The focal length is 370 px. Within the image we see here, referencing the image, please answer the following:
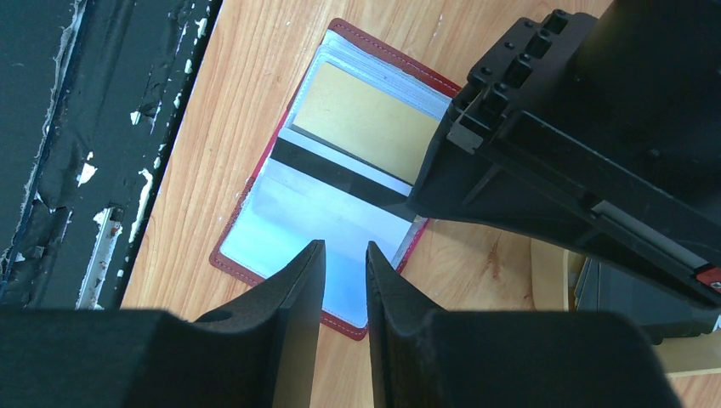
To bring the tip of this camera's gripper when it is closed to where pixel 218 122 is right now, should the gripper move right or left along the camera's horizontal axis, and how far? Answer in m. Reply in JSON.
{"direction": "left", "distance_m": 0.074}

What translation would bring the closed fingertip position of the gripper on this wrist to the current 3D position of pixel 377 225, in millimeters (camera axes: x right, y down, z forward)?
(18, -6, 58)

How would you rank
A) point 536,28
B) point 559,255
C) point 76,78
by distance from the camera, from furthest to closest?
point 76,78
point 559,255
point 536,28

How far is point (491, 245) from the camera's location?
8.74 inches

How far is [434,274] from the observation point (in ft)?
0.732

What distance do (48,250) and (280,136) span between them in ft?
0.516

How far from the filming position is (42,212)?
21.2cm

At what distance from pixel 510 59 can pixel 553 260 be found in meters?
0.116

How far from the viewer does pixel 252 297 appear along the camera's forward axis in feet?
0.287

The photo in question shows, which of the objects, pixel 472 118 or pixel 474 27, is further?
pixel 474 27

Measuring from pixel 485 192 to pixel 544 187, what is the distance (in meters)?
0.038

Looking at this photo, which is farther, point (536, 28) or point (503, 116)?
point (536, 28)

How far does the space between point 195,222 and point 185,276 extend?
0.034 m

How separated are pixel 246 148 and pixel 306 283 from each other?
13.4cm

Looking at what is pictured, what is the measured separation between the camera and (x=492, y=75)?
11.2cm

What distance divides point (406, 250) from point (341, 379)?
0.303 feet

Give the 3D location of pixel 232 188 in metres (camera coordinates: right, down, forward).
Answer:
(-0.073, -0.008, 0.215)

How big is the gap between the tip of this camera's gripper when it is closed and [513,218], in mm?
71

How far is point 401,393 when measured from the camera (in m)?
0.054

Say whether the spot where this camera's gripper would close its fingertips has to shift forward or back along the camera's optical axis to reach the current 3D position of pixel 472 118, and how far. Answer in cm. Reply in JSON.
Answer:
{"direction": "back", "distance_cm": 5.0}

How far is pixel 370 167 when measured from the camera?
0.200 metres

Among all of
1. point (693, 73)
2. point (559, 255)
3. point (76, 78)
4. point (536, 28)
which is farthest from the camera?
point (76, 78)

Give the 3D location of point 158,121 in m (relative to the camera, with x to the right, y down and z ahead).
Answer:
(-0.115, -0.046, 0.210)

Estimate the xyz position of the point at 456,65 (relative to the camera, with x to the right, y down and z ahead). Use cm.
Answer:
(5.7, -7.9, 21.1)

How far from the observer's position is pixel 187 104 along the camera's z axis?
0.212m

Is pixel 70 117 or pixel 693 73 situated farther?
pixel 70 117

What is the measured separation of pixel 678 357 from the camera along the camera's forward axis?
0.656 ft
